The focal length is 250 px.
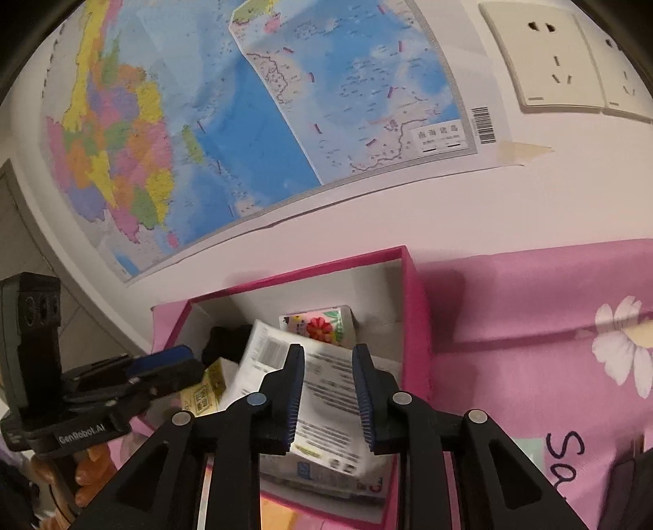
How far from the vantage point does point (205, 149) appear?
0.674ft

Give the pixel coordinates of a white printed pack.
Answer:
[327, 391]

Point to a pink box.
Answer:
[416,310]

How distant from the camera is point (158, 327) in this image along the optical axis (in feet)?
1.683

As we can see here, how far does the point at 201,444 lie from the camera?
0.194 feet

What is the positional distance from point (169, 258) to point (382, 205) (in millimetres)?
372

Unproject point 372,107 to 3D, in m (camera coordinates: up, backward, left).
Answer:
(0.126, -0.145, -0.032)

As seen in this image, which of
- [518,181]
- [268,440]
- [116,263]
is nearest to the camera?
[268,440]

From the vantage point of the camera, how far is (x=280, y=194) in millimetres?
226

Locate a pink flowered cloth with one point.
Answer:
(551,326)

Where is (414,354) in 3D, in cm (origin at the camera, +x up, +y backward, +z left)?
(-3.9, -13.3, -4.9)

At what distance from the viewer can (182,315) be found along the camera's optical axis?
0.933ft

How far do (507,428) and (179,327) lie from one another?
35.9 centimetres

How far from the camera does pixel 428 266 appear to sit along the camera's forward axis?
0.221 meters

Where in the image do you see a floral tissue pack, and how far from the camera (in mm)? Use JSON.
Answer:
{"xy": [323, 326], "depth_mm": 227}

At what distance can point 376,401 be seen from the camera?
3.06 inches

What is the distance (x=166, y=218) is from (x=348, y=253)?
26.6 centimetres

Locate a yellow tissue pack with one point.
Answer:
[208, 391]

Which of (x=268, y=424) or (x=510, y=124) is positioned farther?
(x=510, y=124)

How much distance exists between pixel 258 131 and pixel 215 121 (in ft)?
0.159

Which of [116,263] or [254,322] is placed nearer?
[254,322]

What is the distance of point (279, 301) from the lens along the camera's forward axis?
250mm
